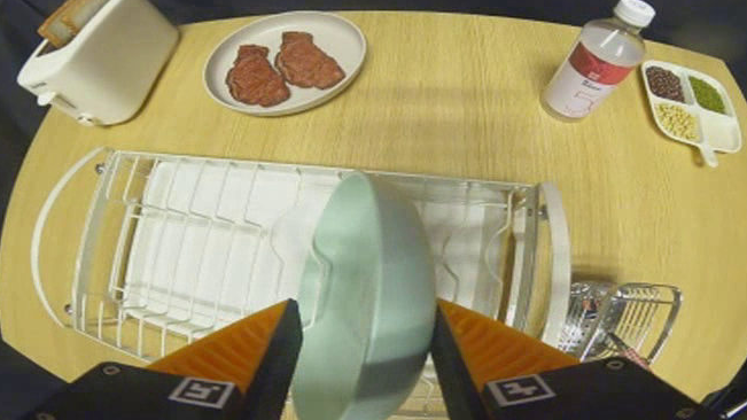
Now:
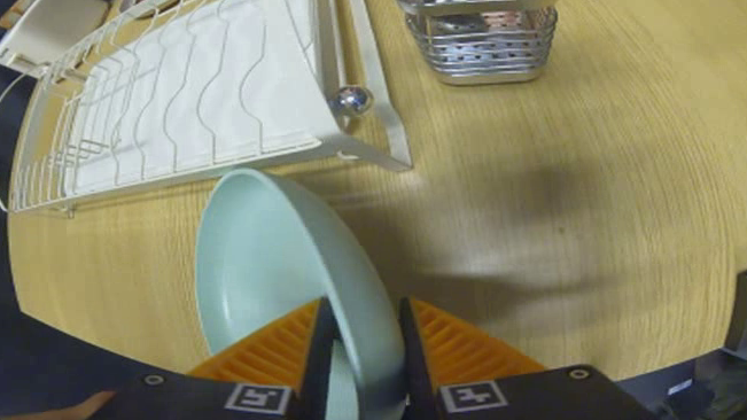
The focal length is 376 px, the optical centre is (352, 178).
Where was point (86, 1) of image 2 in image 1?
[156, 28]
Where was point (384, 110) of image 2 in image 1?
hidden
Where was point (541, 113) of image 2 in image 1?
hidden
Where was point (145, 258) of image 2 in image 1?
out of view
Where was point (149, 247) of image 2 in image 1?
hidden
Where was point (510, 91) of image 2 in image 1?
hidden
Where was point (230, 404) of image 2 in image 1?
on the gripper
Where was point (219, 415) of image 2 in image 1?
on the gripper
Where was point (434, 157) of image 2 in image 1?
hidden
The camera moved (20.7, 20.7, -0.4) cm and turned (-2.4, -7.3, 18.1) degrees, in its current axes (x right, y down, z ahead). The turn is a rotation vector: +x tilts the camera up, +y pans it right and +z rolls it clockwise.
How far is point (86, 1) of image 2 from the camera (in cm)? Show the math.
Match in image 1: (156, 28)
Lens distortion: too large to triangulate
Depth ≈ 48.4 cm
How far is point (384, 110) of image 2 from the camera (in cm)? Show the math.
Match in image 1: hidden, so can't triangulate
Depth ≈ 25.3 cm
